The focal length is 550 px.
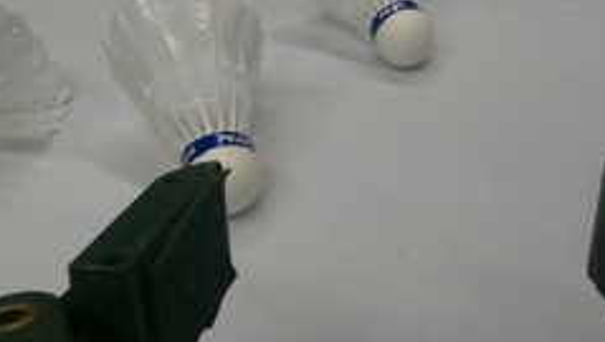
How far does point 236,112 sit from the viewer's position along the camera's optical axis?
19.8 cm

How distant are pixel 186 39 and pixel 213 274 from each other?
0.130 metres

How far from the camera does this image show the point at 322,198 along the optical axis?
0.198 m

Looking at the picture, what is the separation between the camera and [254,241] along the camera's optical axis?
0.188 metres

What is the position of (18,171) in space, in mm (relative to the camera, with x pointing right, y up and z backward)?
(-116, 0, -241)

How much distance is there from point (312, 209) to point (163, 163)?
0.228 feet

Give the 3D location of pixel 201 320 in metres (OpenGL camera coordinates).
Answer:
(-0.015, -0.023, -0.086)

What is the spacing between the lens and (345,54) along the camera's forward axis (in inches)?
10.60

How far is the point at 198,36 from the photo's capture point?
203 mm

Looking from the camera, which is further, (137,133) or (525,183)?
(137,133)

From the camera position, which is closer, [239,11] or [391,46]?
[239,11]

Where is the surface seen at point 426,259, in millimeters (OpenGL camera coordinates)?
(39, -28, -170)

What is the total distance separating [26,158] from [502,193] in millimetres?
196

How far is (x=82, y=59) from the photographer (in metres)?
0.305

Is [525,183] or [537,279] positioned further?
[525,183]

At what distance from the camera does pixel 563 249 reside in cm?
16.4

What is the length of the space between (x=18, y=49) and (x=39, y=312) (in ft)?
0.679

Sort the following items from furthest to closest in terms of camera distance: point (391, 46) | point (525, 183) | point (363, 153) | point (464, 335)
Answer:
point (391, 46), point (363, 153), point (525, 183), point (464, 335)

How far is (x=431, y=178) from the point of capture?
0.196 m

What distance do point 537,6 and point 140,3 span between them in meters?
0.196

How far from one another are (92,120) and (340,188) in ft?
0.418

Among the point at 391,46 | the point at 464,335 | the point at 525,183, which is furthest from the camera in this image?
the point at 391,46

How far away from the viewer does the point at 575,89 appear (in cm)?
22.1
